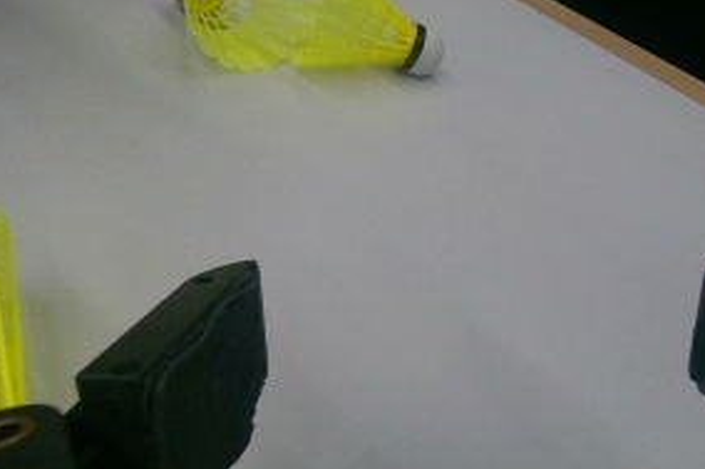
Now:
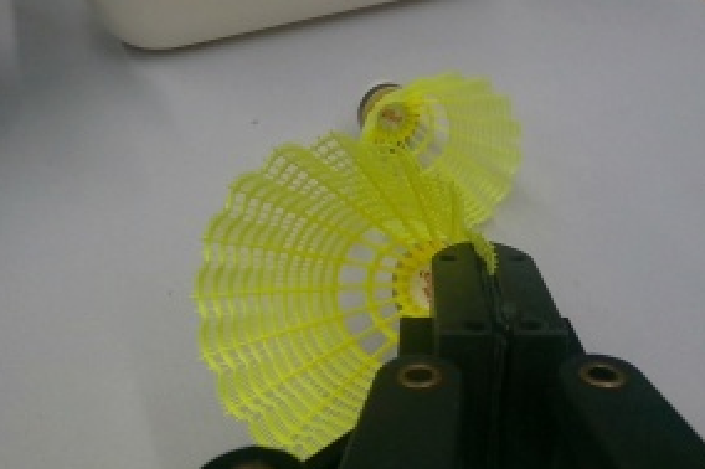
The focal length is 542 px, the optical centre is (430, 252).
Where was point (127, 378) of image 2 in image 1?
out of view
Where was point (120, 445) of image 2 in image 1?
[6, 176]
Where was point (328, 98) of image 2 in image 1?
out of view
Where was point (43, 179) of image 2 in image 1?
out of view
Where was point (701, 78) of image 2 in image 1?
out of view
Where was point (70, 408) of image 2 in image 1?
out of view
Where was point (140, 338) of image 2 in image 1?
[2, 119]
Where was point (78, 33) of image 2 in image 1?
out of view
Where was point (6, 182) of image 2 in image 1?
out of view
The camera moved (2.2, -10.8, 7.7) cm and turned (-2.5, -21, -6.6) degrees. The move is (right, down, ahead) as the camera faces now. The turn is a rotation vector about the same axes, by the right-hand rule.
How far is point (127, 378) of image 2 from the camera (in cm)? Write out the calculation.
Same point in image 1: out of view, so can't triangulate
Depth: about 17.2 cm
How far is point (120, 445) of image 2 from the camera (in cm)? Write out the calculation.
Same point in image 1: (6, 176)
Lens distortion: small
Corrected for the turn = (6, 176) rotated by (2.5, 21, 6.6) degrees = (272, 137)
Disparity in y = 137 - 445 = -308 px
Pixels from centre = 137 - 252 = -115 px
Depth = (focal length * move down - pixels from centre * move ahead) / disparity = (542 * (-10.8) - (-115) * 7.7) / (-308) = (-5853.6 - (-885.5)) / (-308) = -4968.1 / (-308) = 16.1 cm
